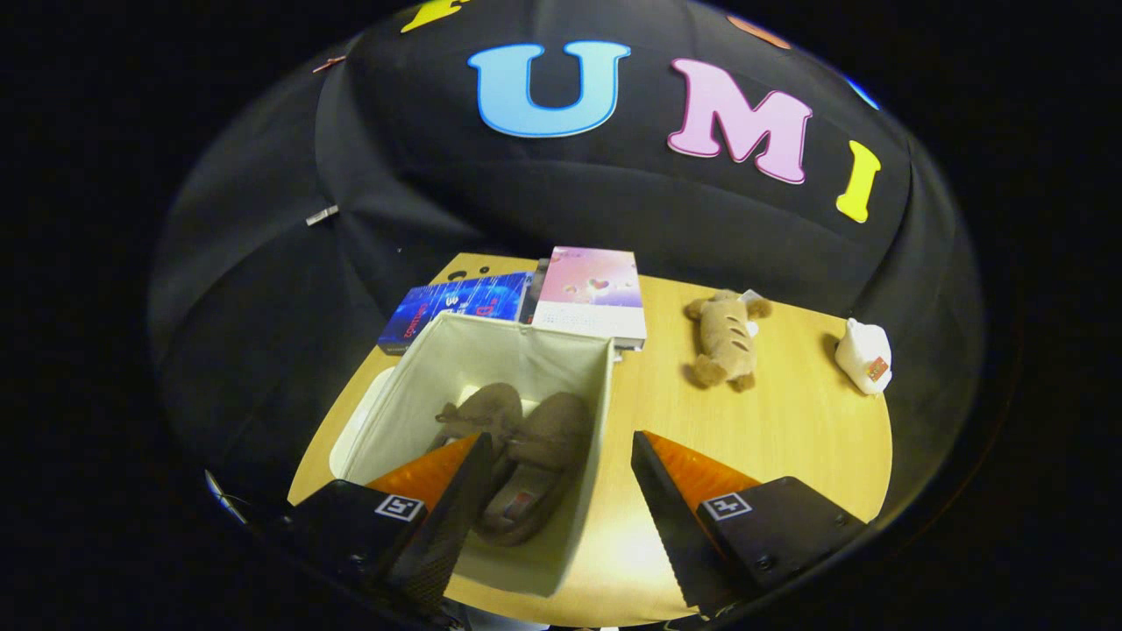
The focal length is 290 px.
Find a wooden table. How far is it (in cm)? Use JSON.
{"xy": [771, 429], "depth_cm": 34.3}
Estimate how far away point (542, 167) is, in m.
0.526
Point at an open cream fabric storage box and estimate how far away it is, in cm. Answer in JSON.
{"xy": [412, 399], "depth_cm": 25.8}
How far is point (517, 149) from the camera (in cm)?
49.6
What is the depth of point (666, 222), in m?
0.581
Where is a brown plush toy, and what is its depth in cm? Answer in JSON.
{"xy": [726, 340], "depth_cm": 40.8}
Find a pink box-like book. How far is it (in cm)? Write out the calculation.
Location: (592, 294)
Opposite edges: (543, 278), (643, 306)
Size in the image = sqrt((643 - 543)^2 + (306 - 278)^2) = 104 px
True size ≈ 16.2 cm
Depth = focal length * true size / size in the image = 290 * 16.2 / 104 = 45.2 cm
